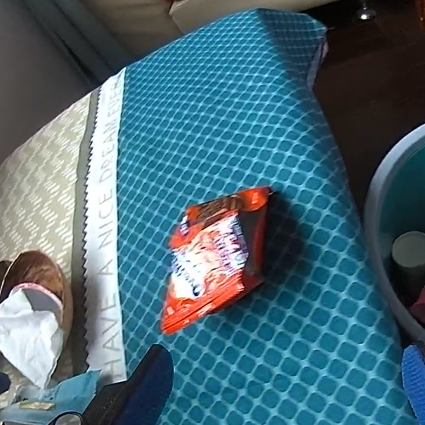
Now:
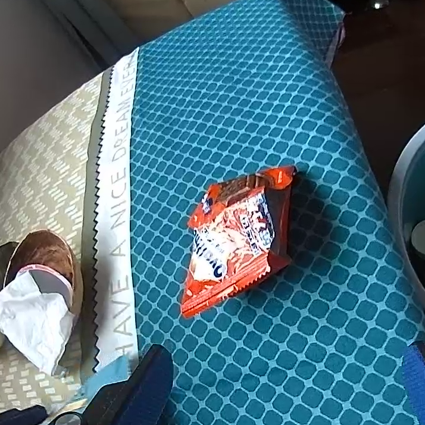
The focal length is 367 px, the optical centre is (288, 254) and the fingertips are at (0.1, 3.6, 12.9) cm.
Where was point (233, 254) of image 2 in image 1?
[209, 274]
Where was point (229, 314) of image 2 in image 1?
[209, 330]
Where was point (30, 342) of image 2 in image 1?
[23, 357]
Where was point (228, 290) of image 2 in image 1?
[205, 307]
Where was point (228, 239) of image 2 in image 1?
[205, 260]
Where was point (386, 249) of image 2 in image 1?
[357, 265]
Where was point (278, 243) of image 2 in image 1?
[252, 263]
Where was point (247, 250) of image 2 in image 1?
[222, 270]
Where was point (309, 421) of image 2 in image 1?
out of view
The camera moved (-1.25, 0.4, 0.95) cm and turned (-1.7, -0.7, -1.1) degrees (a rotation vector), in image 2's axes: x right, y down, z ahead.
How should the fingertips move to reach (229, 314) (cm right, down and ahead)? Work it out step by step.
Match in image 1: (209, 330)
Lens distortion: too large to triangulate
Depth by eye ≈ 22.3 cm
Right of the camera = (x − centre x) × depth / focal length = (229 − 288) × 22.3 / 367 = -3.6 cm
Down from the camera = (y − centre y) × depth / focal length = (314 − 254) × 22.3 / 367 = 3.6 cm
Offset = (right, down, depth) − fingertips = (-3.6, 3.6, 22.3) − (0.1, 3.6, 12.9) = (-3.7, 0.0, 9.4) cm
Between the fingers? no
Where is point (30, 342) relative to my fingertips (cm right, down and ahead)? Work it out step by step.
Match in image 1: (23, 357)
Lens distortion: too large to triangulate
Depth by eye ≈ 23.6 cm
Right of the camera ≈ -20.8 cm
Down from the camera ≈ 7.1 cm
Offset = (right, down, depth) − fingertips = (-20.8, 7.1, 23.6) − (0.1, 3.6, 12.9) = (-20.9, 3.5, 10.7) cm
Between the fingers? no
